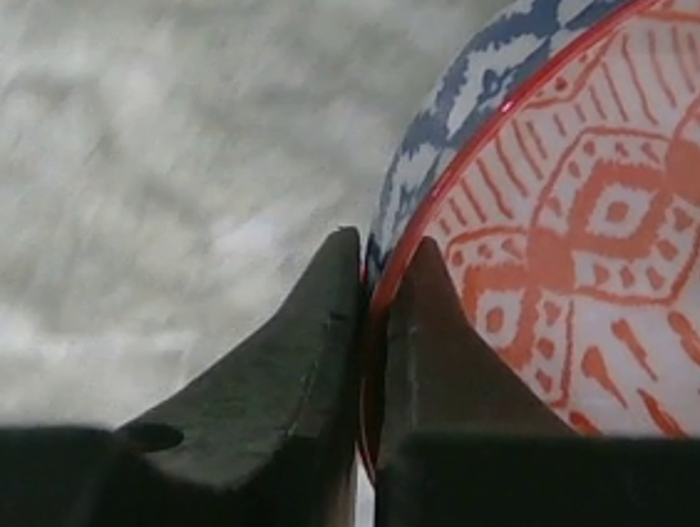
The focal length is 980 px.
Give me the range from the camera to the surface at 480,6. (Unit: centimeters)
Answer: 17 centimeters
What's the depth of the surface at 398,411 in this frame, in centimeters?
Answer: 8 centimeters
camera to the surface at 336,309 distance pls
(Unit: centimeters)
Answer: 11 centimeters
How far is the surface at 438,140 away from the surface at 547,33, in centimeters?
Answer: 2 centimeters
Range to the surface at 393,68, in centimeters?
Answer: 17 centimeters
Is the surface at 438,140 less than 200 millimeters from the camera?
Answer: Yep
